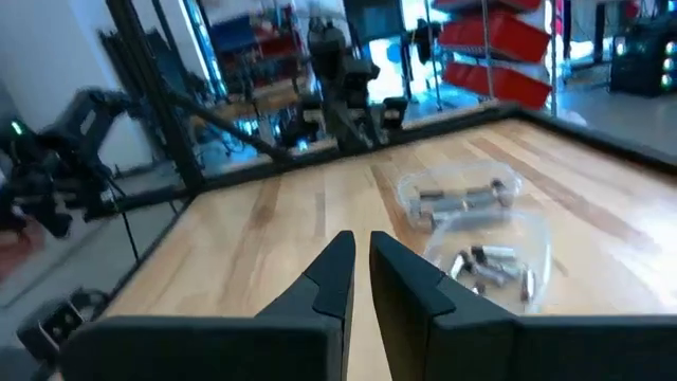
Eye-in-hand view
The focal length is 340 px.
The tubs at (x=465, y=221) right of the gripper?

yep

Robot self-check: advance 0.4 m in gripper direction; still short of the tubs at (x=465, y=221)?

nope

